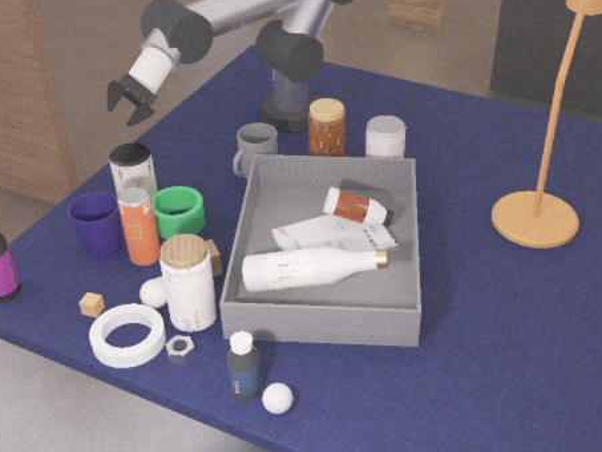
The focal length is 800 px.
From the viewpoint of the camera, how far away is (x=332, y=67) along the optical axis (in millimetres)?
1929

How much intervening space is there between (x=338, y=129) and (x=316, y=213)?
164 mm

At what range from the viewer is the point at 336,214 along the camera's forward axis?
1.413m

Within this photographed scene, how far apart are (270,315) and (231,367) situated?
0.123 m

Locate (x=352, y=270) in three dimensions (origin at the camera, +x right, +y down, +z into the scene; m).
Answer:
(0.081, 0.070, 1.258)

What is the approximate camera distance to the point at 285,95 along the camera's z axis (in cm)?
168.2

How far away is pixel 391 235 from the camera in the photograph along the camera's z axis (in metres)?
1.429

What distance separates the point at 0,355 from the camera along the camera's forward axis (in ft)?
6.976

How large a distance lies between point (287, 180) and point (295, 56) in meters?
0.257

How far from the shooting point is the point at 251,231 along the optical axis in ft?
4.751

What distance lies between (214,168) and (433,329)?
592mm

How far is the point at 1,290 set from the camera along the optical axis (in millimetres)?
1313

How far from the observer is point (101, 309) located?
4.282 ft

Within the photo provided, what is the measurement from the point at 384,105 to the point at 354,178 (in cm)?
32.9

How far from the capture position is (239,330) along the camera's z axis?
1.235 metres

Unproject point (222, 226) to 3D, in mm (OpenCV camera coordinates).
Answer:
(-142, 1, 1467)

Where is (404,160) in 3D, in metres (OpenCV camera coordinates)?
(0.192, -0.122, 1.486)

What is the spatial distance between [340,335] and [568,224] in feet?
1.607
